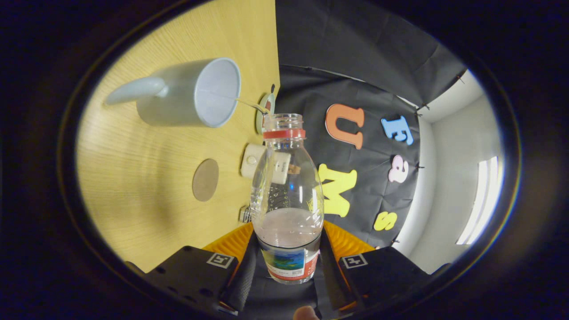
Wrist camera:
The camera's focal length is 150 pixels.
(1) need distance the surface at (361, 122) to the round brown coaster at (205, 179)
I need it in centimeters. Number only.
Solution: 102.4
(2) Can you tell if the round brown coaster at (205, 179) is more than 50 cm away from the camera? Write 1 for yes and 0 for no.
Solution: 0
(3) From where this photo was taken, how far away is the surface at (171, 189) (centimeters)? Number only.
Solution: 18.7
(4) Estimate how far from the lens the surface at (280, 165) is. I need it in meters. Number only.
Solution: 0.098
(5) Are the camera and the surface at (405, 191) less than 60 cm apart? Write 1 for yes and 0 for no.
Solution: 0
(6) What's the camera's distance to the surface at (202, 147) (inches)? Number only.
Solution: 10.9
